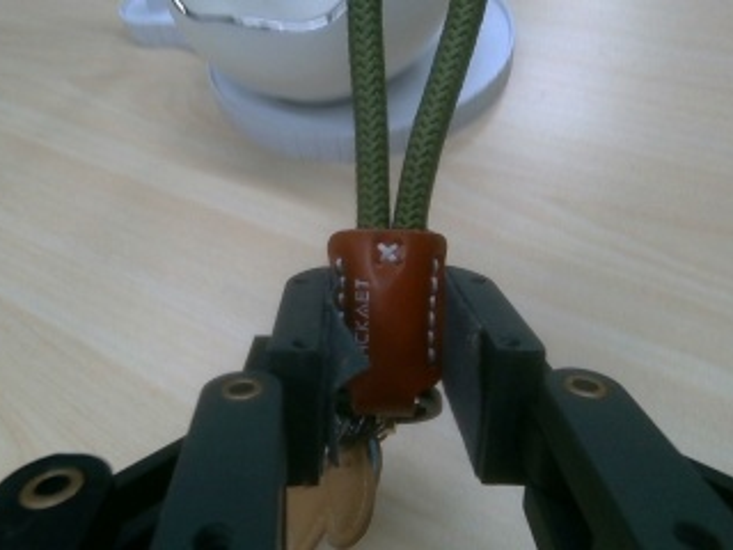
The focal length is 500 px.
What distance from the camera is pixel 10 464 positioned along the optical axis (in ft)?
0.555

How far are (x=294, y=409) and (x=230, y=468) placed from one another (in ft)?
0.061

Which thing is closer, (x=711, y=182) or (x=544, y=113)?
(x=711, y=182)

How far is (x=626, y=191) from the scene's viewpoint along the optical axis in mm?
210

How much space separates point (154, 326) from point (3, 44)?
0.896 feet

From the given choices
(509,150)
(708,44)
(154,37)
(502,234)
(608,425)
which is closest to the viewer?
(608,425)

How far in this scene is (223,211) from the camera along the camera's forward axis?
0.737ft

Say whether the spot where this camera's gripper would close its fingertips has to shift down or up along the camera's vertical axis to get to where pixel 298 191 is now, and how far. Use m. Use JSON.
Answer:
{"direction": "up", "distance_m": 0.045}

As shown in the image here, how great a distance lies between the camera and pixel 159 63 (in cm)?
29.4

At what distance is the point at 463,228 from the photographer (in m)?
0.207

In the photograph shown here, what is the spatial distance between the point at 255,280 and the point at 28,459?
10.3 cm

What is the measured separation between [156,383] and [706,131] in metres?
0.252

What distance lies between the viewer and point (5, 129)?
0.898 feet

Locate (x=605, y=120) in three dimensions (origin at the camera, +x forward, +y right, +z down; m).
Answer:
(0.234, 0.110, -0.071)

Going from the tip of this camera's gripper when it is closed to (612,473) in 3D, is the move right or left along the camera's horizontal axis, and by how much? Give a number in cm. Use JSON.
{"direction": "right", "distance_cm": 2.3}

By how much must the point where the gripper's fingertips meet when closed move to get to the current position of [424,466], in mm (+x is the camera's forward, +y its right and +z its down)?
(47, 16, 54)

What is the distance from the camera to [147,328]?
0.195 metres

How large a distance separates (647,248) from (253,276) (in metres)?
0.154

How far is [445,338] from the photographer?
0.086 meters

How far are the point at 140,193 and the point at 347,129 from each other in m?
0.105

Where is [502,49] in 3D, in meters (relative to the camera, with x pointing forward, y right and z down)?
(0.250, 0.067, -0.112)

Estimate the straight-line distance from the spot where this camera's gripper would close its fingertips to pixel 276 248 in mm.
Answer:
108

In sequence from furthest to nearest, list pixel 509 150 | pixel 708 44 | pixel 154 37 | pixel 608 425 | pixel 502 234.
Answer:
pixel 154 37
pixel 708 44
pixel 509 150
pixel 502 234
pixel 608 425

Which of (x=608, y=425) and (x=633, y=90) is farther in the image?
(x=633, y=90)

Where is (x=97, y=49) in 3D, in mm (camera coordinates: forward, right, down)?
(310, -174, -146)

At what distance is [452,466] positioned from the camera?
159 mm

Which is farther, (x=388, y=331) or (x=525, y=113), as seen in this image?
(x=525, y=113)
